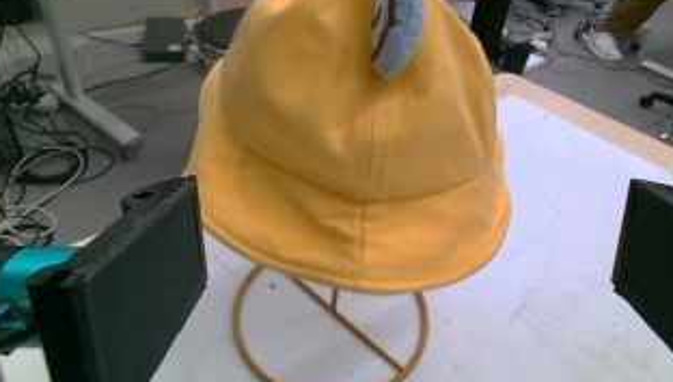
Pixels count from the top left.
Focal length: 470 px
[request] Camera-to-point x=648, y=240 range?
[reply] 0.085m
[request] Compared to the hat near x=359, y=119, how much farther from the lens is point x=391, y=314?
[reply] 0.200m
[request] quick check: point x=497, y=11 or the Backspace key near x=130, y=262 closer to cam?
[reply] Backspace key not found
